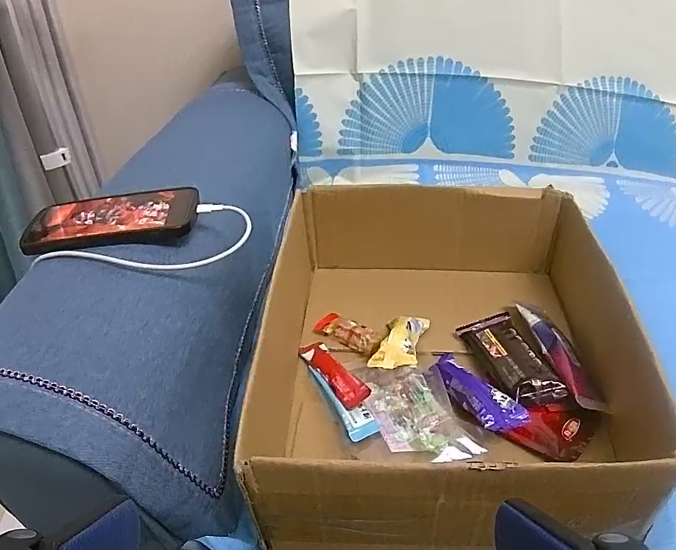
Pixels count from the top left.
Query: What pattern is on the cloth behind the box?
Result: Blue and white fan-like shapes
Query: In the actual world, the purple bar near <474, 392> is how far from the phone near <110, 219>? (in millimeters) Just the number.
Result: 332
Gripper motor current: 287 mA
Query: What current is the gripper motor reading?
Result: The gripper motor current reads 287 mA.
Query: Let me check the distance from pixel <252, 260> to the dark chocolate pack near <512, 352>. (in millimeters) Just the number.
Result: 253
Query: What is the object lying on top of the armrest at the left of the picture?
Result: It is a phone with a white cable plugged into it.
Query: how far is it the red wrapper near <551, 429> to the blue armrest near <129, 349>
(in millimeters) Just the number.
Result: 319
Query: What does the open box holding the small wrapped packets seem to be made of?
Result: It seems to be made of brown cardboard.
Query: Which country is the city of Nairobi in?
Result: Nairobi is in Kenya.
